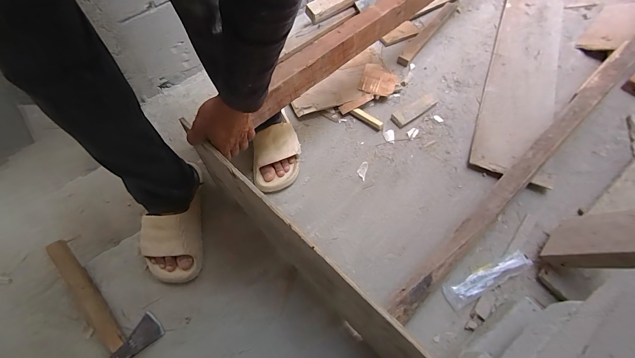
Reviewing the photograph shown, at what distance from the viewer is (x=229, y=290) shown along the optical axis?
0.65 metres

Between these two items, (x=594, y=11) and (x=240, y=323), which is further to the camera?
(x=594, y=11)

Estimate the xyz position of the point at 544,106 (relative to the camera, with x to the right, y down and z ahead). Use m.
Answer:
(0.703, -0.223, 0.914)

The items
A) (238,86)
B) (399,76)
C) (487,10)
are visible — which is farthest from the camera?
(487,10)

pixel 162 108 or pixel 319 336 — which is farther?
pixel 162 108

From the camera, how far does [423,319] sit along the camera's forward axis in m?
0.62

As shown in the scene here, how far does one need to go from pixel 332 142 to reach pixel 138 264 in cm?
56.0

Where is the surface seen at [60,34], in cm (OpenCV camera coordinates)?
(-33.6, -18.9, 38.7)

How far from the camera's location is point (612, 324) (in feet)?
1.07

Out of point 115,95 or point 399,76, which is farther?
point 399,76

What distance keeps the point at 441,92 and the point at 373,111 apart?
0.767ft

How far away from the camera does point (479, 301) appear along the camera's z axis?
24.27 inches

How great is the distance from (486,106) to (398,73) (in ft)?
0.93

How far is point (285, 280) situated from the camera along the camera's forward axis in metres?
0.66

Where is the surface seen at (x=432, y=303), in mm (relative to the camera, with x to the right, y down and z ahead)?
(246, 265, 632)

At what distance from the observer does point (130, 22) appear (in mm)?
720

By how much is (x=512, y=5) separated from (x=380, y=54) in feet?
1.90

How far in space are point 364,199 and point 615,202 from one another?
0.56m

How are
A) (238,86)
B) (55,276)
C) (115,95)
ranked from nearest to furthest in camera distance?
(238,86)
(115,95)
(55,276)

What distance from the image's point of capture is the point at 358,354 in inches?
23.07

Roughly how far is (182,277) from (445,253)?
1.841 feet

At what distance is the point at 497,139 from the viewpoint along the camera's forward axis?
0.82m

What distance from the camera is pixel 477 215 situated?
0.62 m
